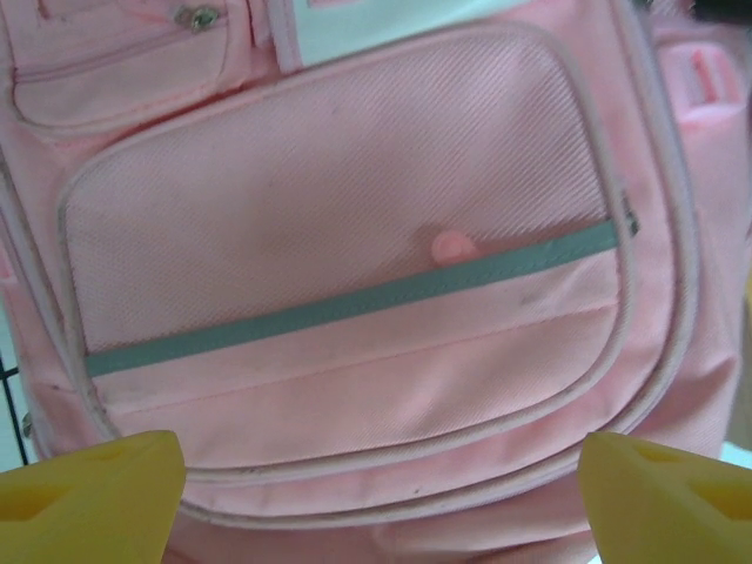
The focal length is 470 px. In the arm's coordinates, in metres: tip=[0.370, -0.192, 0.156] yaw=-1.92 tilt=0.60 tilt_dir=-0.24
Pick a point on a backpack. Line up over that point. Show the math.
Backpack: at (384, 249)
Going straight down, the gripper lands at: (394, 406)
Offset right in the image ≈ -0.003 m
Offset up in the image ≈ 0.056 m
Image right, in the arm's axes = (cos(yaw), sin(yaw)) = (cos(-1.92), sin(-1.92)) = (-0.342, -0.940)
Image up, in the arm's axes = (-sin(yaw), cos(yaw)) = (0.940, -0.342)
Move = offset right × image right + offset up × image up = -0.003 × (-0.342, -0.940) + 0.056 × (0.940, -0.342) = (0.054, -0.016) m
Target = tip + move = (0.370, -0.192) + (0.054, -0.016) = (0.424, -0.208) m
Length of the move = √(0.054² + (-0.016)²) = 0.056 m
Already lined up (within 0.02 m)? 0.056 ≥ 0.02, so no
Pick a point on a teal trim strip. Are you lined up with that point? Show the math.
Teal trim strip: at (525, 261)
Going straight down, the gripper lands at: (394, 406)
Offset right in the image ≈ 0.045 m
Offset up in the image ≈ 0.051 m
Image right, in the arm's axes = (cos(yaw), sin(yaw)) = (cos(-1.92), sin(-1.92)) = (-0.342, -0.940)
Image up, in the arm's axes = (-sin(yaw), cos(yaw)) = (0.940, -0.342)
Move = offset right × image right + offset up × image up = 0.045 × (-0.342, -0.940) + 0.051 × (0.940, -0.342) = (0.033, -0.060) m
Target = tip + move = (0.370, -0.192) + (0.033, -0.060) = (0.403, -0.252) m
Length of the move = √(0.033² + (-0.060)²) = 0.068 m
Lined up (within 0.02 m)? 0.068 ≥ 0.02, so no
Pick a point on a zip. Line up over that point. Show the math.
Zip: at (186, 26)
Going straight down, the gripper lands at: (394, 406)
Offset right in the image ≈ -0.087 m
Offset up in the image ≈ 0.155 m
Image right, in the arm's axes = (cos(yaw), sin(yaw)) = (cos(-1.92), sin(-1.92)) = (-0.342, -0.940)
Image up, in the arm's axes = (-sin(yaw), cos(yaw)) = (0.940, -0.342)
Move = offset right × image right + offset up × image up = -0.087 × (-0.342, -0.940) + 0.155 × (0.940, -0.342) = (0.175, 0.029) m
Target = tip + move = (0.370, -0.192) + (0.175, 0.029) = (0.545, -0.163) m
Length of the move = √(0.175² + 0.029²) = 0.177 m
Already lined up (within 0.02 m)? 0.177 ≥ 0.02, so no
